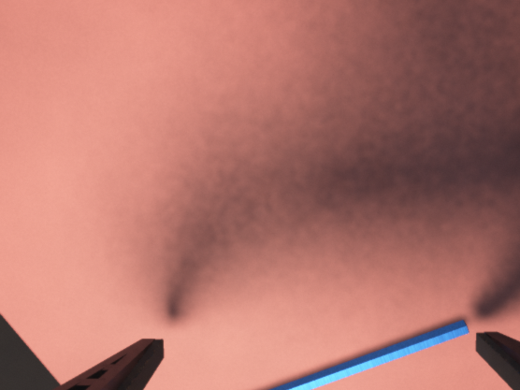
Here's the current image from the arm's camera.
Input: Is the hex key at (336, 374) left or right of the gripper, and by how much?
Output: Lining my fingers up with the hex key at (336, 374) takes a sideways move of 0.6 centimeters to the right.
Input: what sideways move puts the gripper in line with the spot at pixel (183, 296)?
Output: The sideways correction needed to align the end effector with the spot at pixel (183, 296) is 4.4 centimeters to the left.
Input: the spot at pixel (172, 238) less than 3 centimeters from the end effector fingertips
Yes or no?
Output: No.
